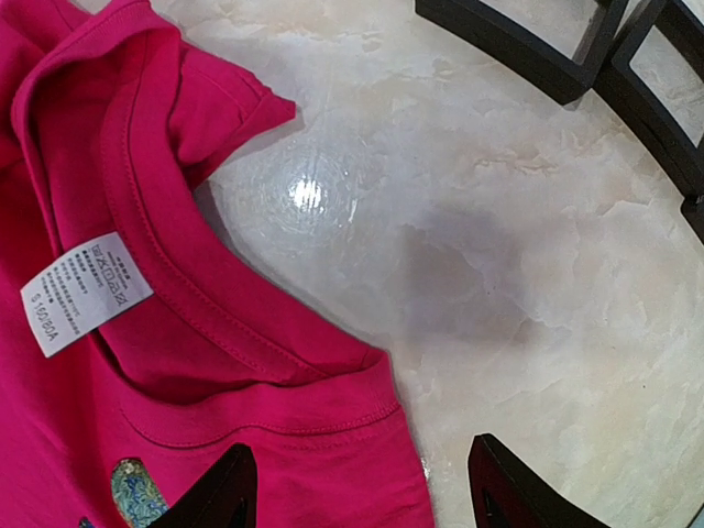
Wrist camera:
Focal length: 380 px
How far must the end effector travel sideways and vertically to aim directly at the white label?
(a) left 81 mm, up 41 mm
(b) right 81 mm, up 41 mm
(c) left 81 mm, down 41 mm
(d) right 81 mm, down 41 mm
Answer: a
